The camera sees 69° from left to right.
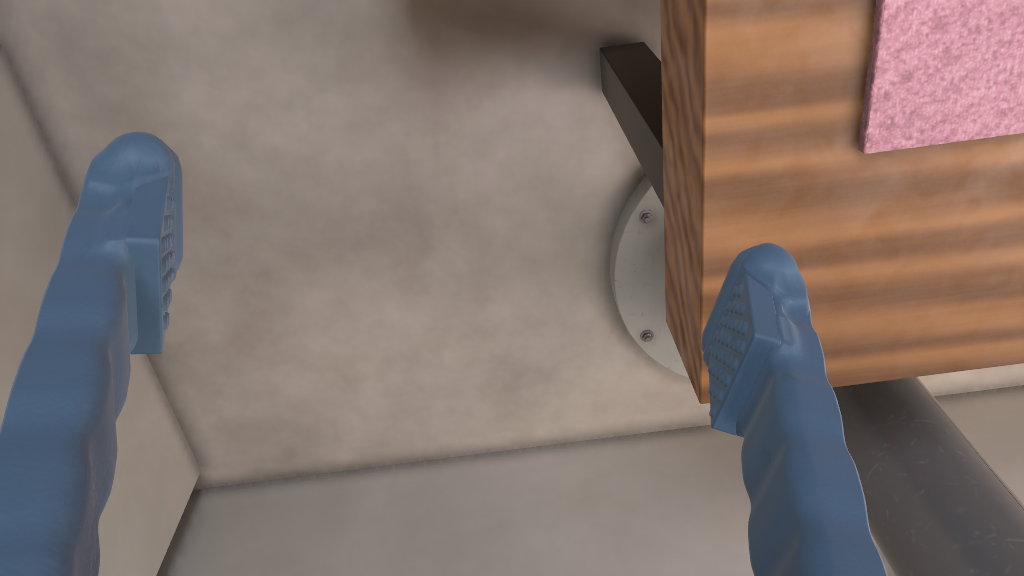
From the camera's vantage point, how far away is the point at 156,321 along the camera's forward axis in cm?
13.7

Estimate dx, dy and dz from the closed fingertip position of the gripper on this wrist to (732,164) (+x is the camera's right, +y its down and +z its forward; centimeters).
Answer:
(15.5, -7.1, 30.6)

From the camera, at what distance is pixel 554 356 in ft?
4.75

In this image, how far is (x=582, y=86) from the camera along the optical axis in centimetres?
117.8

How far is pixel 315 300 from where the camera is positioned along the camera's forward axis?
4.452 ft

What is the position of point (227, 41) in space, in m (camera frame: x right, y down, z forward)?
(-0.427, -0.370, 1.116)

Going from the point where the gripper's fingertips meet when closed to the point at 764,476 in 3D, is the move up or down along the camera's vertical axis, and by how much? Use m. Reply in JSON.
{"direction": "down", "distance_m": 0.042}

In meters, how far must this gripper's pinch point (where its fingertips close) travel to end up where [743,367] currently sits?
0.07

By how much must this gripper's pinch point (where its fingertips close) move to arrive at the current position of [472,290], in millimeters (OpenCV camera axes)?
(-61, 14, 1186)

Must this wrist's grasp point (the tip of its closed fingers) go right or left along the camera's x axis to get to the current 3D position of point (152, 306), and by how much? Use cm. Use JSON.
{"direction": "left", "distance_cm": 5.4}

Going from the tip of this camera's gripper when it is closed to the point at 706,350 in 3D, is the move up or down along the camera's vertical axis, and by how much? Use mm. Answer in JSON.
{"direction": "down", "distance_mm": 24}

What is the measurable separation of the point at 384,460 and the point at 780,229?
122.0 centimetres

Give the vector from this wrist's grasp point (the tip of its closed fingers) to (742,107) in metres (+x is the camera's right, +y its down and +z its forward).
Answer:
(0.155, -0.103, 0.287)

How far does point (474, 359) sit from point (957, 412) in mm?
982

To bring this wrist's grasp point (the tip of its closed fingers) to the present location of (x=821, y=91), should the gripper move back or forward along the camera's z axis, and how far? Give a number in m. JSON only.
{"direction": "forward", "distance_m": 0.284}

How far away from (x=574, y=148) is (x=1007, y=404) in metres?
1.05

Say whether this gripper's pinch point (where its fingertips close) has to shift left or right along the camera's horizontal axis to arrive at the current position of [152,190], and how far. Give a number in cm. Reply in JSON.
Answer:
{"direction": "left", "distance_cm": 5.8}

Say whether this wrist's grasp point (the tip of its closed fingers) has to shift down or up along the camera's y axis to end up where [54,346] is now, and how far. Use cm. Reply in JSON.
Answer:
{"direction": "down", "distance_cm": 1.7}

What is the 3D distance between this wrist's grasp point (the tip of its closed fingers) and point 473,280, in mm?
1177

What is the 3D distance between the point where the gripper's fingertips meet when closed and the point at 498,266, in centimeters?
116.3
